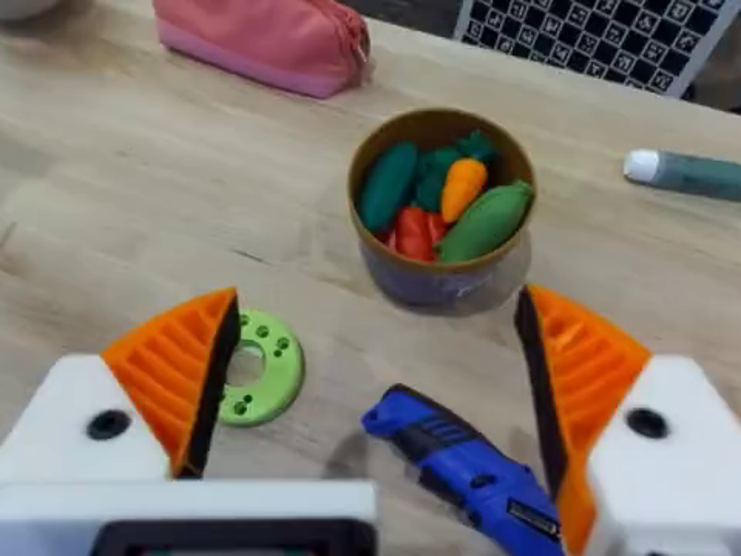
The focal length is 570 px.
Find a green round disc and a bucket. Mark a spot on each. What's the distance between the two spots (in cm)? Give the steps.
Green round disc: at (253, 402), depth ≈ 42.0 cm
Bucket: at (417, 283), depth ≈ 41.2 cm
Gap across the image ≈ 15.0 cm
Depth gap = 42.0 − 41.2 = 0.8 cm
Straight-line distance = √(gap across the image² + depth gap²) = √(15.0² + 0.8²) = 15.0 cm
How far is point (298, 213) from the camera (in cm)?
51.8
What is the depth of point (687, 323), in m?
0.47
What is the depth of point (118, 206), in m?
0.52
